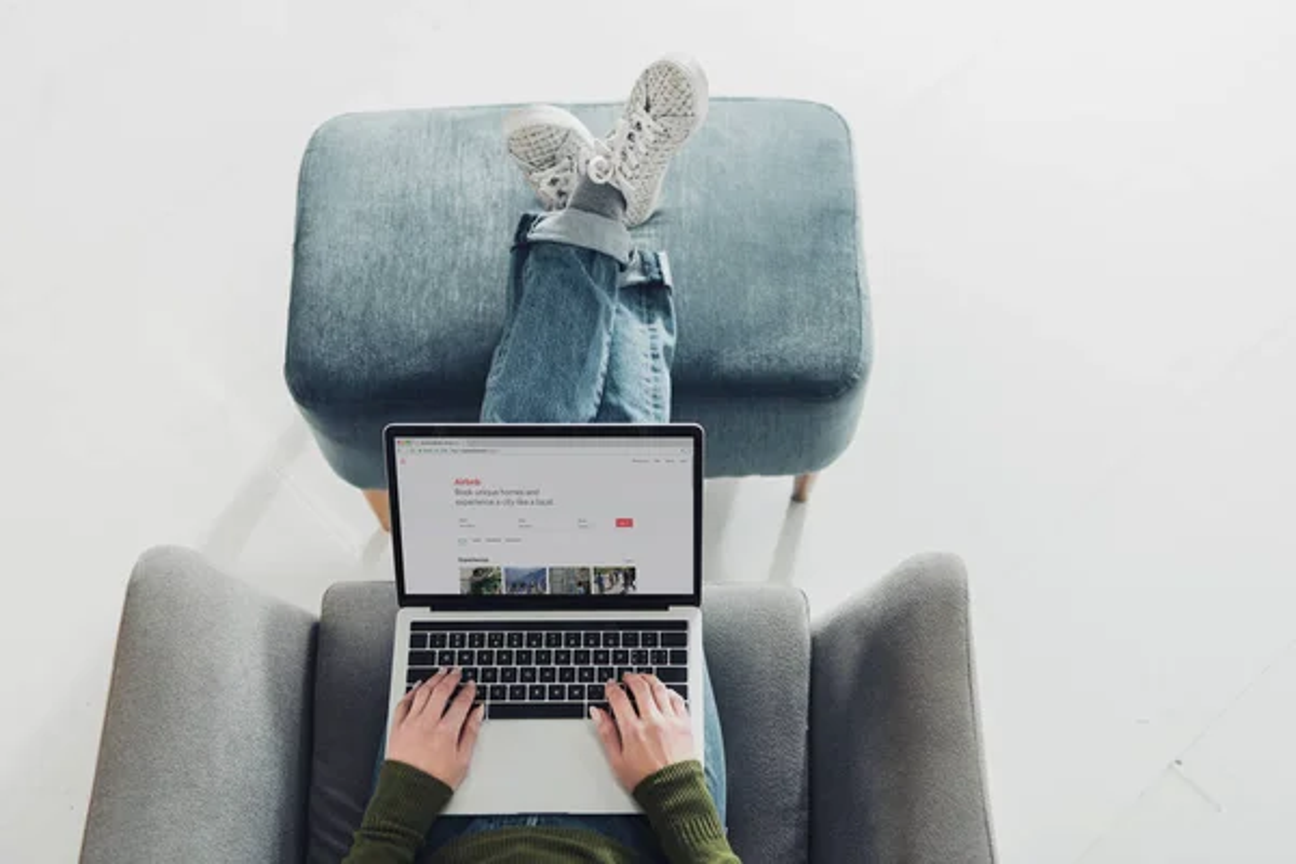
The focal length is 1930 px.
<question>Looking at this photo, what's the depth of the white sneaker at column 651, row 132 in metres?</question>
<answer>Close to 2.09 metres.</answer>
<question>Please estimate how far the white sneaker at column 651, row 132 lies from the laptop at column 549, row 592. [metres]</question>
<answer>It comes to 0.52 metres.</answer>
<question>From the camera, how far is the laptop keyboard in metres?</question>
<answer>1.94 metres or so.</answer>
